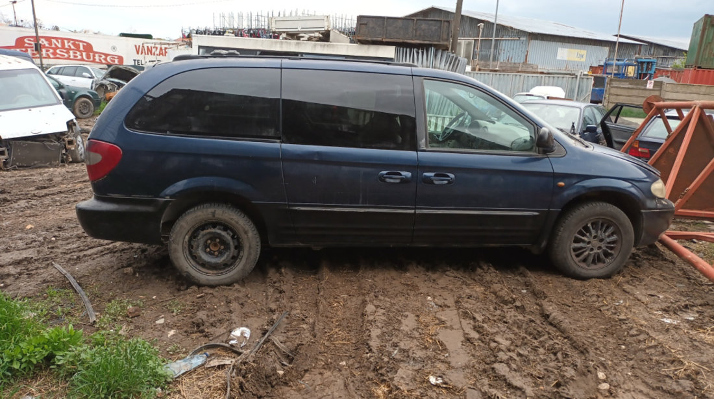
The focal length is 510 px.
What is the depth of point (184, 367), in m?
3.102
